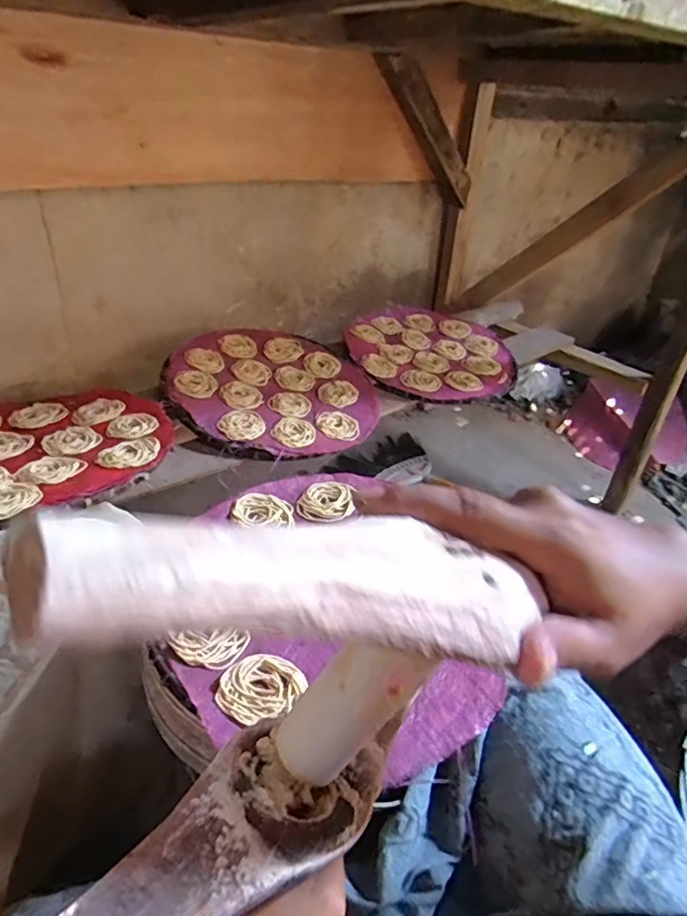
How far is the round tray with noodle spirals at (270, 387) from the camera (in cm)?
92.8
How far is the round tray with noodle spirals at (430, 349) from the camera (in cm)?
112.0
